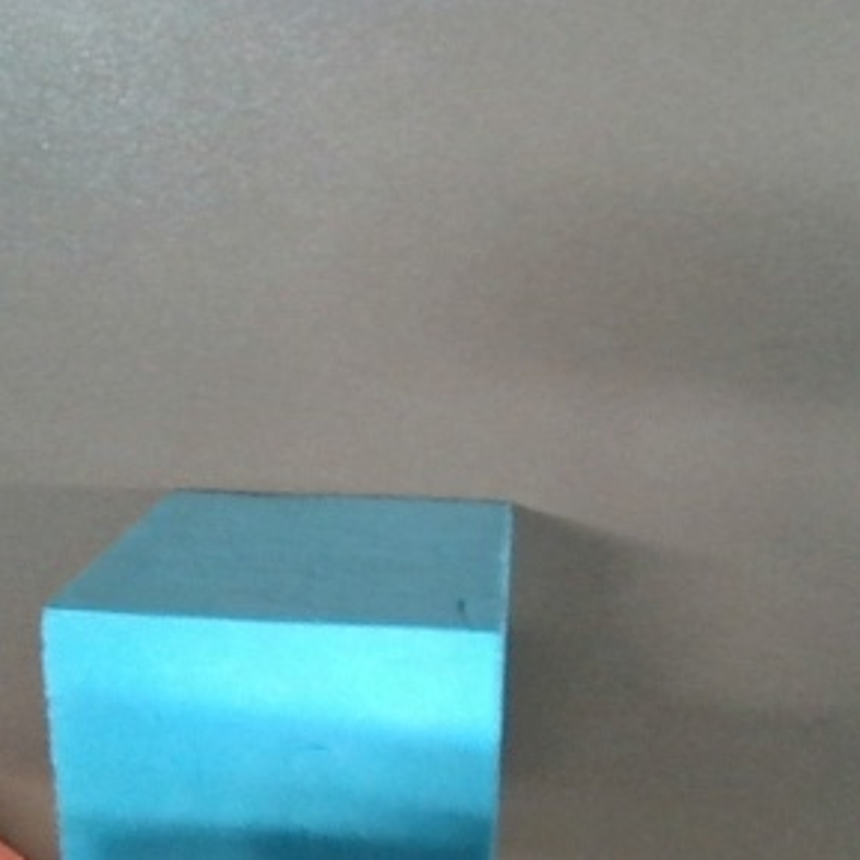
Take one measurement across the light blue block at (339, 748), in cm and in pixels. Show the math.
Real size ≈ 6.1 cm
Endpoints: (52, 736), (498, 756)
Apparent size = √((498 - 52)² + (756 - 736)²) = 446 px
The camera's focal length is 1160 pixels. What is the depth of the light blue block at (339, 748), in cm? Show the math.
Distance from the camera = focal length × real size / apparent size = 1160 × 6.1 / 446 = 15.9 cm
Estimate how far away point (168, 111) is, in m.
0.189
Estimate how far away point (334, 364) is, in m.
0.199
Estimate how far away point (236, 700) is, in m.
0.155
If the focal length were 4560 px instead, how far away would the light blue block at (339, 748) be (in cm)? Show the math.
Distance from the camera = focal length × real size / apparent size = 4560 × 6.1 / 446 = 62.4 cm
